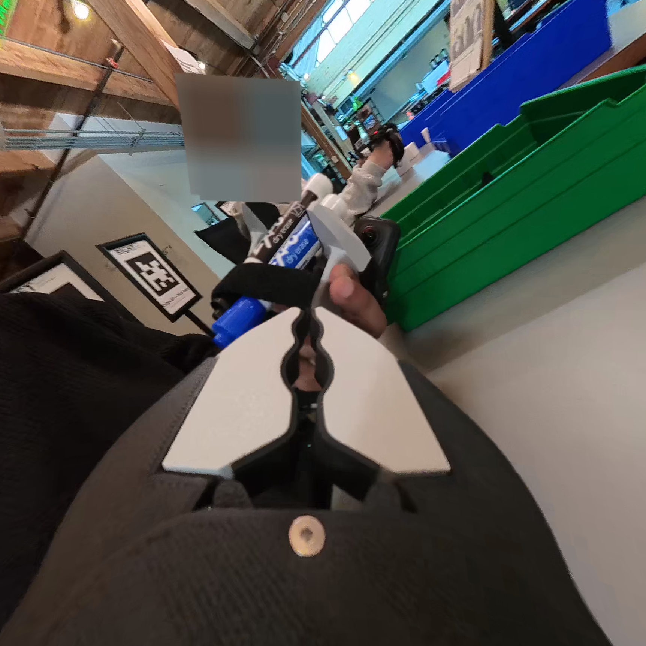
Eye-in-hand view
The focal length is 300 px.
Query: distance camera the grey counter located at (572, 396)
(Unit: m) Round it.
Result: Somewhere near 0.21 m.
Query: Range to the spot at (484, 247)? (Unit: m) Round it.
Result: Its depth is about 0.32 m.
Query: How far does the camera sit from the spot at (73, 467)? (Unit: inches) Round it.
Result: Roughly 9 in.
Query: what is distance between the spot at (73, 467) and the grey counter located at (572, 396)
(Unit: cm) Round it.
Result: roughly 38 cm
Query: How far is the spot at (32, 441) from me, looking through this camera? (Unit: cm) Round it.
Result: About 24 cm.
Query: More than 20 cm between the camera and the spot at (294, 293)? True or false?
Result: false
